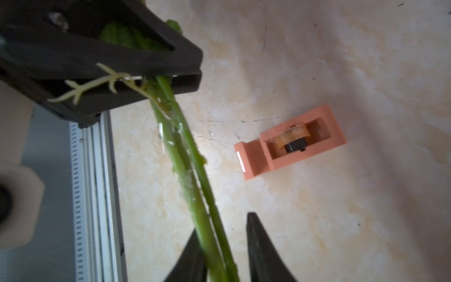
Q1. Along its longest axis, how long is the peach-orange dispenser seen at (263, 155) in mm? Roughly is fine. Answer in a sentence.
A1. The longest measurement of the peach-orange dispenser seen at (263, 155) is around 113 mm.

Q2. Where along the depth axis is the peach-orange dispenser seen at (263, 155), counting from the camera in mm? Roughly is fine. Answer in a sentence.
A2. The distance from the camera to the peach-orange dispenser seen at (263, 155) comes out to 217 mm.

